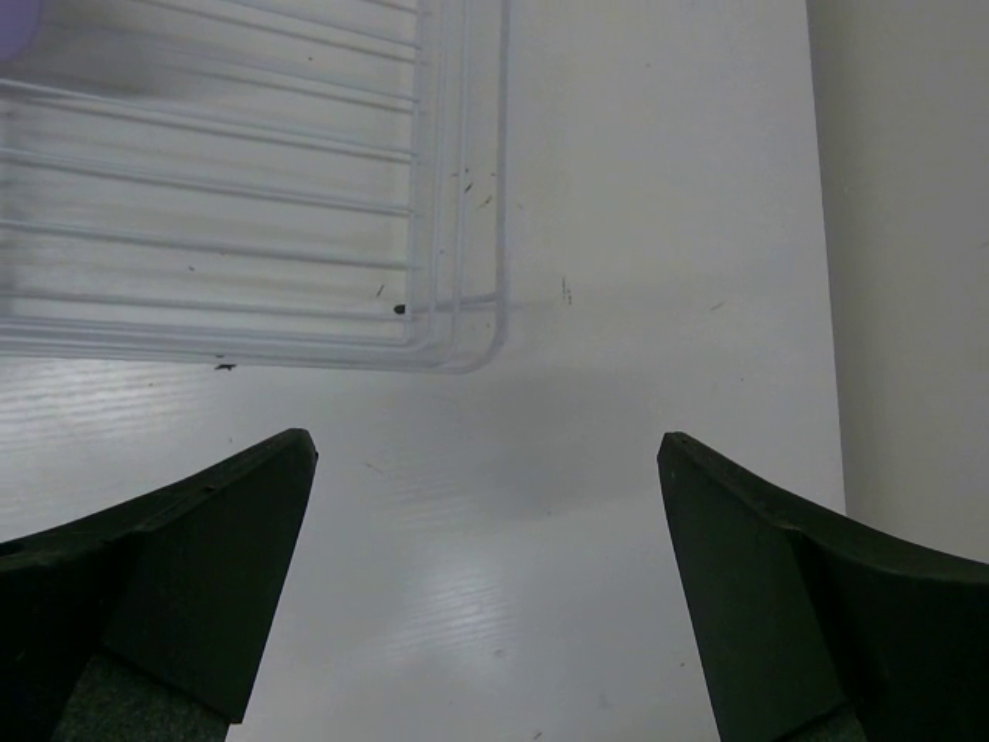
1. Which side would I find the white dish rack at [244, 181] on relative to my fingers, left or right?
left
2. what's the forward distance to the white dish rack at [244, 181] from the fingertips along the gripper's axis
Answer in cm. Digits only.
19.2
